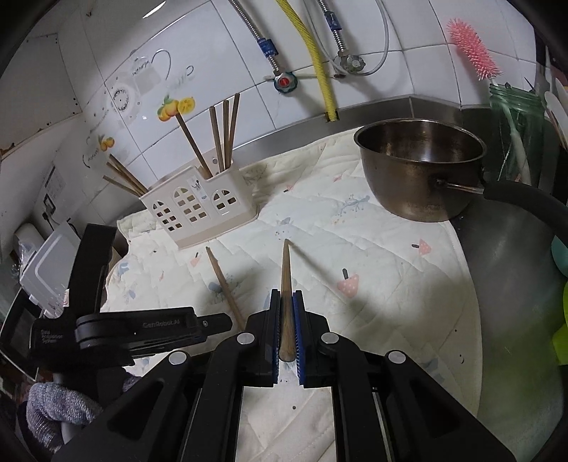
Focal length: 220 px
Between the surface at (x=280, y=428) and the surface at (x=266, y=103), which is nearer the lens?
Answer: The surface at (x=280, y=428)
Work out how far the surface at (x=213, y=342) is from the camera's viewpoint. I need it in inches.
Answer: 8.8 in
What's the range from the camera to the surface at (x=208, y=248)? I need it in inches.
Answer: 14.8 in
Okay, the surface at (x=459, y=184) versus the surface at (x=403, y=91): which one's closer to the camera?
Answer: The surface at (x=459, y=184)
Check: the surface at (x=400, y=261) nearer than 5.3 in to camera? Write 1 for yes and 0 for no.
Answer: 0
